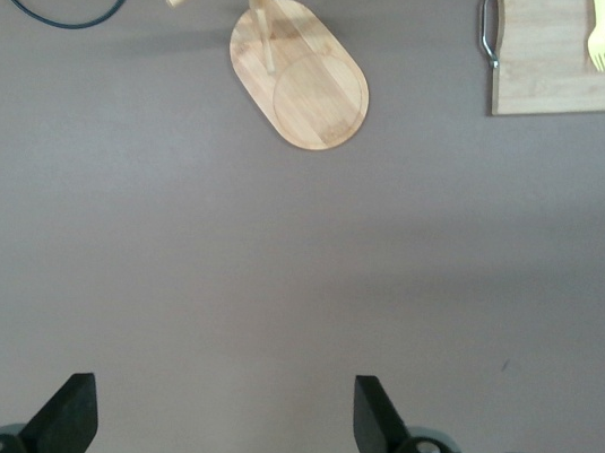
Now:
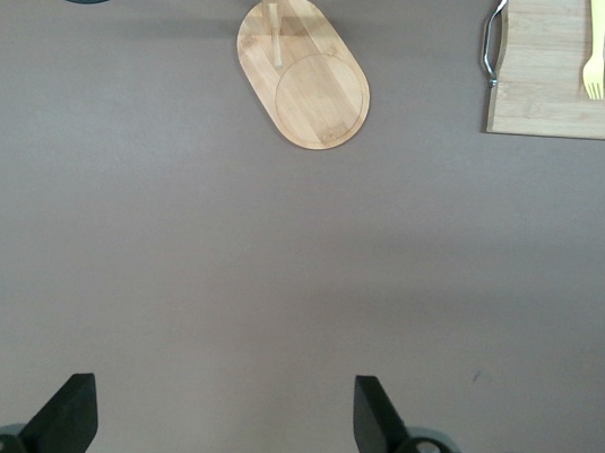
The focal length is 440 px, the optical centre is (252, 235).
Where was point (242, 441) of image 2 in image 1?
[271, 449]
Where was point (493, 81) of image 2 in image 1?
[494, 63]
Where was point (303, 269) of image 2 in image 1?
[317, 271]
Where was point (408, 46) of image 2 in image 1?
[403, 37]
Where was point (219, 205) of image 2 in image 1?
[227, 214]
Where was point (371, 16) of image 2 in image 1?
[362, 10]
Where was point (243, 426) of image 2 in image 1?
[271, 434]
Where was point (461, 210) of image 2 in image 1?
[474, 197]
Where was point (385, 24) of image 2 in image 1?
[377, 17]
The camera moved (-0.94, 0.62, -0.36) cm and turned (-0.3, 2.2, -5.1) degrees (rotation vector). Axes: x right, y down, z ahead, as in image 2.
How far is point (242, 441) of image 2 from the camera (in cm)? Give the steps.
Match in image 1: (271, 449)
Lens distortion: small
With the camera's turn undone = (271, 449) rotated by (0.3, -2.2, 5.1) degrees = (235, 446)
Shift in x = 235 − 242 = -7 px, too small to triangulate
Depth ≈ 67.8 cm
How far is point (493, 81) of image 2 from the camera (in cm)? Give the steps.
Match in image 1: (494, 63)
Lens distortion: small
With the camera's turn undone = (494, 63) rotated by (0.3, -2.2, 5.1) degrees = (487, 85)
Shift in x = 487 − 493 = -6 px, too small to triangulate
Depth ≈ 58.9 cm
